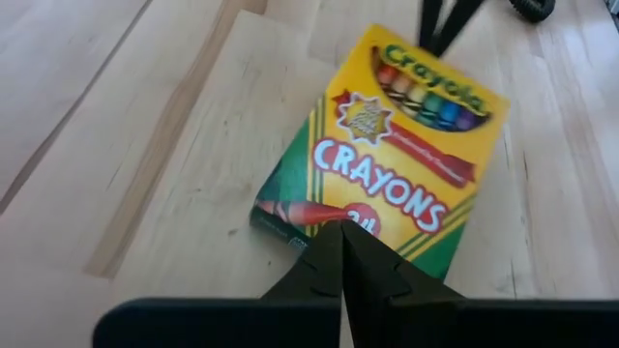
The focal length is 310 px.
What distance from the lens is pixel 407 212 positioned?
0.097 metres

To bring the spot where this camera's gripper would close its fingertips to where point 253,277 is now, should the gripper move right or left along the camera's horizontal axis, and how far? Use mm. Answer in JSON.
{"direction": "left", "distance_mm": 28}

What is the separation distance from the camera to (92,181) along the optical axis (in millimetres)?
102

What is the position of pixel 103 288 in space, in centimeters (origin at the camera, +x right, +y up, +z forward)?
(-6.1, -3.3, 9.1)

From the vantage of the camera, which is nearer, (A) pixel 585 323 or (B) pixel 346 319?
(A) pixel 585 323

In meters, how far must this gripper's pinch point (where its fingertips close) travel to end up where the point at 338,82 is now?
0.053

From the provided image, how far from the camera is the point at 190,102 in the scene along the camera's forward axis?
121 millimetres

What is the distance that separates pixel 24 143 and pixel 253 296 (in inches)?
3.55

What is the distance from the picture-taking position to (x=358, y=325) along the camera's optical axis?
3.14 inches

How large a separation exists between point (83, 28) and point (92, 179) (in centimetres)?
6.6

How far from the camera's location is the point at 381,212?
96 mm

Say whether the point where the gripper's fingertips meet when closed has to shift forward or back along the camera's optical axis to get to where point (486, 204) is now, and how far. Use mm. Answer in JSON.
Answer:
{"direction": "forward", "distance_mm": 25}

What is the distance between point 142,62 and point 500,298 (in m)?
0.169

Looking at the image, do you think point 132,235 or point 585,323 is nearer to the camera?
point 585,323

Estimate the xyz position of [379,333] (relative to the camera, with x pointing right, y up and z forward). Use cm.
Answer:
(1.4, -3.2, 6.4)

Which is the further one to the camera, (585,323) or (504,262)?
(504,262)

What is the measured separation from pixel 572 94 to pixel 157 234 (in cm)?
22.4

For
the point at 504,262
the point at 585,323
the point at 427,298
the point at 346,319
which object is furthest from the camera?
the point at 504,262

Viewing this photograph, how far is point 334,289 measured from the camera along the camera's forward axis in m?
0.061

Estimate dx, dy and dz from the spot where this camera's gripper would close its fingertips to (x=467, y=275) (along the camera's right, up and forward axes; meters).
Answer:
(0.049, -0.019, 0.010)

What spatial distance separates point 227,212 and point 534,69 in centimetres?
18.9

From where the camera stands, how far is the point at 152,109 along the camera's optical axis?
116 millimetres

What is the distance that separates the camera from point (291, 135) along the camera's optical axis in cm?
12.6

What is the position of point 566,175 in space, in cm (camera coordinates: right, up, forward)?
(12.5, 0.1, 15.3)

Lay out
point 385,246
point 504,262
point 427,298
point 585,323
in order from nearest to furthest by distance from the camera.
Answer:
1. point 585,323
2. point 427,298
3. point 385,246
4. point 504,262

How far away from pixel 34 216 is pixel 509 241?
0.172m

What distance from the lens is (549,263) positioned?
13.1cm
